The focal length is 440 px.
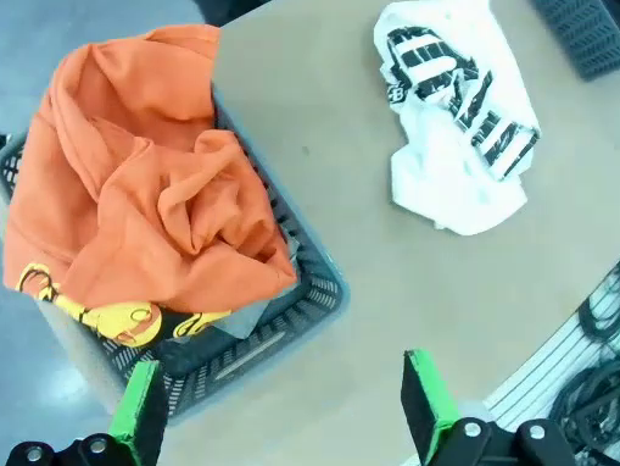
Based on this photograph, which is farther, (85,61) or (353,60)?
(353,60)

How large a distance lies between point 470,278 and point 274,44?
38.9cm

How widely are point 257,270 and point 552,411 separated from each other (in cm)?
69.9

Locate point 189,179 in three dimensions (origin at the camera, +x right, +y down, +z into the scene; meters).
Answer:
(-0.092, -0.041, 0.328)

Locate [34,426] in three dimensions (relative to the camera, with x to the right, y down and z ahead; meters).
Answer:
(-0.943, 0.680, 1.214)

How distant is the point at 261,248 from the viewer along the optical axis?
1.338 feet

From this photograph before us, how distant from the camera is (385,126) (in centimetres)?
53.4

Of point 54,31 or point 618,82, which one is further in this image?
point 54,31

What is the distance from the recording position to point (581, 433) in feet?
2.288

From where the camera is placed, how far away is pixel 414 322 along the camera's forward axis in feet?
1.748

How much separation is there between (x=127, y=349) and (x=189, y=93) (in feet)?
0.851

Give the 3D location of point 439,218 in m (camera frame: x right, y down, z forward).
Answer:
(0.154, -0.016, 0.512)

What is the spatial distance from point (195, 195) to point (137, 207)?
53 millimetres

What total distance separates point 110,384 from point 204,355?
0.123m

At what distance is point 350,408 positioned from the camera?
0.515 m

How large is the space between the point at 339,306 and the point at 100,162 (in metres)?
0.237

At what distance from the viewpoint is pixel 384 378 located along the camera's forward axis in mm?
523

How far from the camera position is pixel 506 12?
57.4 centimetres

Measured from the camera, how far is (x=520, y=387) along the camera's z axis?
0.715 meters

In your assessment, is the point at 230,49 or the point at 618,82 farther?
the point at 618,82

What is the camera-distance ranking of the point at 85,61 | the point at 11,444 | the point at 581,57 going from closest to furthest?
the point at 85,61 < the point at 581,57 < the point at 11,444

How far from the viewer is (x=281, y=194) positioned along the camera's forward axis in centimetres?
38.6

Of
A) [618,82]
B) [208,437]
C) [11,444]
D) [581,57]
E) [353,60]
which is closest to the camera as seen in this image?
[208,437]
